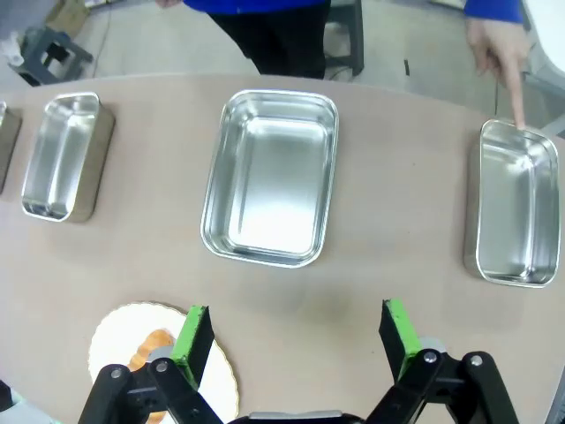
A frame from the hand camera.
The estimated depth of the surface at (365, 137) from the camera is 37 centimetres.
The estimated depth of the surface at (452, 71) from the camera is 126 centimetres.
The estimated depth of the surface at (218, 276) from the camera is 37 centimetres.
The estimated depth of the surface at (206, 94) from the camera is 41 centimetres.
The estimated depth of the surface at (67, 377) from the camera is 38 centimetres.
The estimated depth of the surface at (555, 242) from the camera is 28 centimetres.
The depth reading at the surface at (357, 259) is 36 centimetres.
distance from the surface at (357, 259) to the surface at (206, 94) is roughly 29 centimetres
